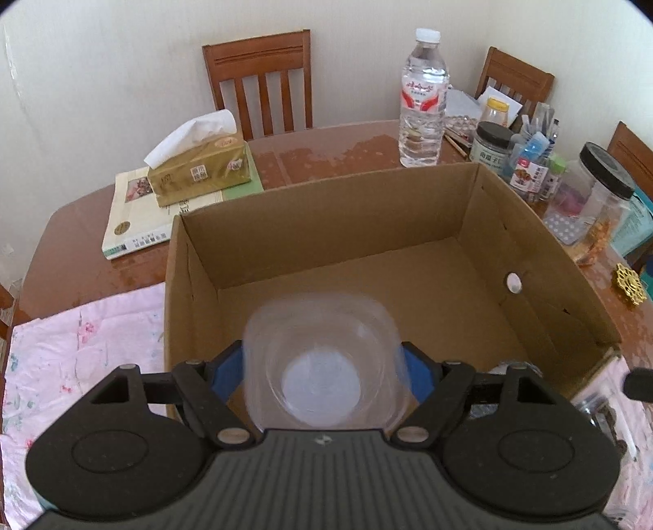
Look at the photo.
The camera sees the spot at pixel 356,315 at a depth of thirteen centimetres.
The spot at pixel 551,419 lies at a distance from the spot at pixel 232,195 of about thirty-nine centimetres.
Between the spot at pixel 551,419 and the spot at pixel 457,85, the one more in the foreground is the spot at pixel 551,419.
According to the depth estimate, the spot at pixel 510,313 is twenty-seven centimetres from the camera.
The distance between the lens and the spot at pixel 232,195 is thirty-seven centimetres.
